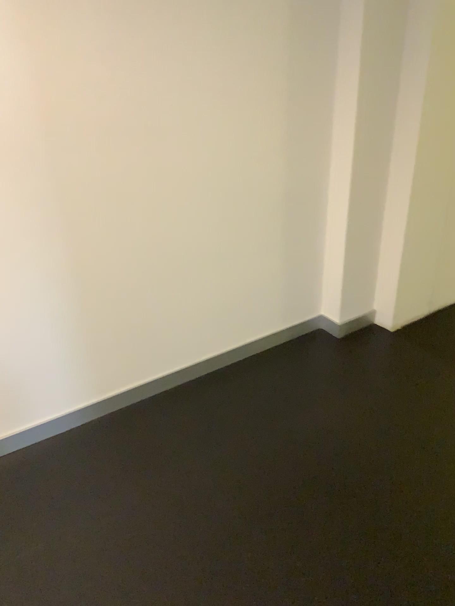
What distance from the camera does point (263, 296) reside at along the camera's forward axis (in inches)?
94.6

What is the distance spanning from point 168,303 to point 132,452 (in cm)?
61

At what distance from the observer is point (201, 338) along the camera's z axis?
2291mm

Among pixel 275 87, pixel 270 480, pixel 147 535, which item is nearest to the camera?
pixel 147 535

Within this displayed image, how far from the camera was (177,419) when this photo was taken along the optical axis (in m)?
2.11

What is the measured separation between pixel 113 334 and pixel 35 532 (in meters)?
0.75

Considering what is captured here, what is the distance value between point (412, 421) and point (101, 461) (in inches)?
48.4

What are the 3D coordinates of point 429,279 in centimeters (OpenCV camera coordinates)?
(104, -11, 264)

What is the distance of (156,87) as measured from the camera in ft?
5.69

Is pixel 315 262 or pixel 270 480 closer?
pixel 270 480

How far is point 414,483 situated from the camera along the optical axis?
5.83ft

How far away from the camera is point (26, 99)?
1542mm

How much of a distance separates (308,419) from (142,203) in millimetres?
1082

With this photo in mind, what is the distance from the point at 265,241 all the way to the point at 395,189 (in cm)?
66

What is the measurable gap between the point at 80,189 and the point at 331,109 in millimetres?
1110

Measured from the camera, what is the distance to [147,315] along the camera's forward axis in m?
2.08

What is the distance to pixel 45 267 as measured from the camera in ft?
5.82

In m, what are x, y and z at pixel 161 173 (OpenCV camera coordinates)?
(-0.25, -0.47, 1.87)

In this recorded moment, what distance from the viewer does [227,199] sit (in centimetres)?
207

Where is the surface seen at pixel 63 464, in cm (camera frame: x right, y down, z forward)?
(-62, 61, 190)

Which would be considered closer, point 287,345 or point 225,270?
point 225,270

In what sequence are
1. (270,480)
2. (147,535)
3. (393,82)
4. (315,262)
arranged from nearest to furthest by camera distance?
(147,535), (270,480), (393,82), (315,262)

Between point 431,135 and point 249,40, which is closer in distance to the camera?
point 249,40
